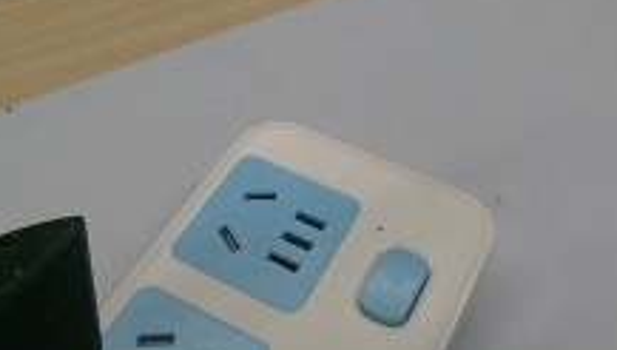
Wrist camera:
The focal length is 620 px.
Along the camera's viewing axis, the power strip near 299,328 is 12.9 cm out.
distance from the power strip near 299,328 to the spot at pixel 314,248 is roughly 2.0 cm
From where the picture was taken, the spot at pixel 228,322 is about 13.1 cm away.
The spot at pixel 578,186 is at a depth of 18.2 cm.
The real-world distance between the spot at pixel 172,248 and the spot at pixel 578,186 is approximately 12.0 cm.
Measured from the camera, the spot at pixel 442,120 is 20.1 cm away.
